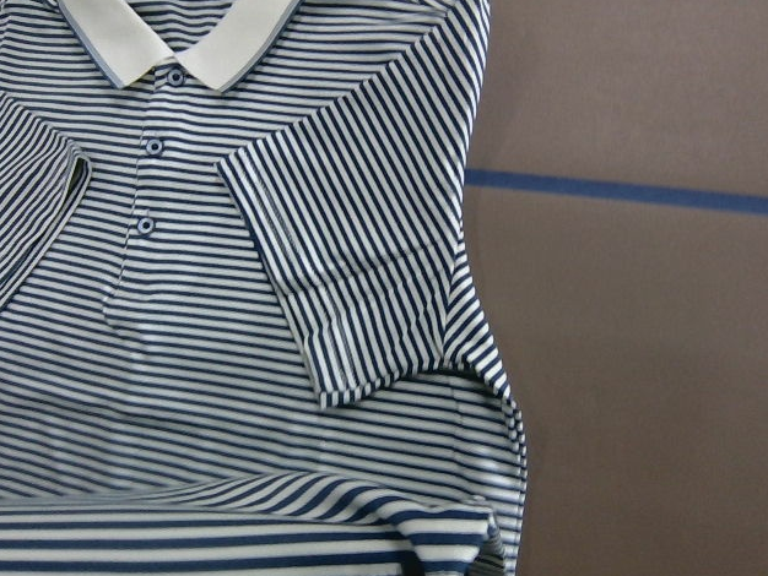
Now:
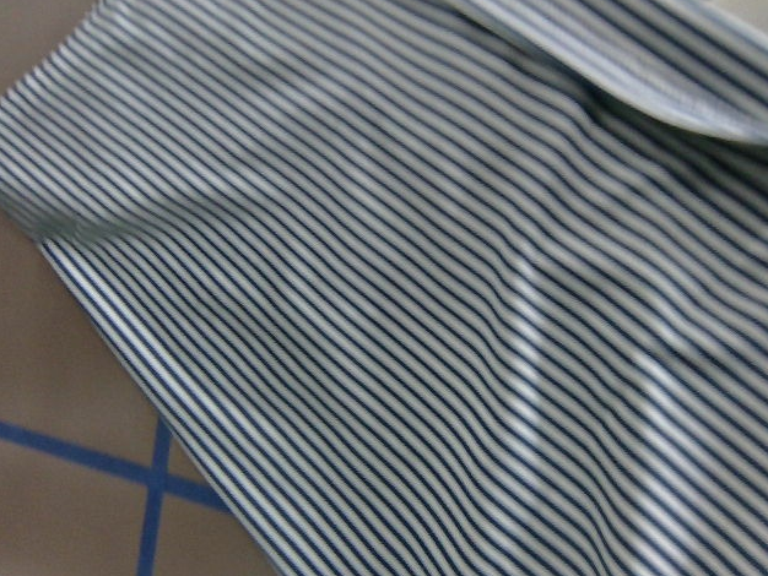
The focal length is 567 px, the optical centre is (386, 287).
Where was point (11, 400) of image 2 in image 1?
out of view
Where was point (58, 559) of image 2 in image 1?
out of view
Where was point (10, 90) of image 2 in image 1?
out of view
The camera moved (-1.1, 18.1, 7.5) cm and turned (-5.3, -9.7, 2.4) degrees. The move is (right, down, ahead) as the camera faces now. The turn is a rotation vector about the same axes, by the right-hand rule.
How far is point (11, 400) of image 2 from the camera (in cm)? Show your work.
In image 1: out of view, so can't triangulate
Depth by eye ≈ 33.4 cm
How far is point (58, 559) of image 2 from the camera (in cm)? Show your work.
In image 1: out of view, so can't triangulate
Depth by eye ≈ 31.7 cm
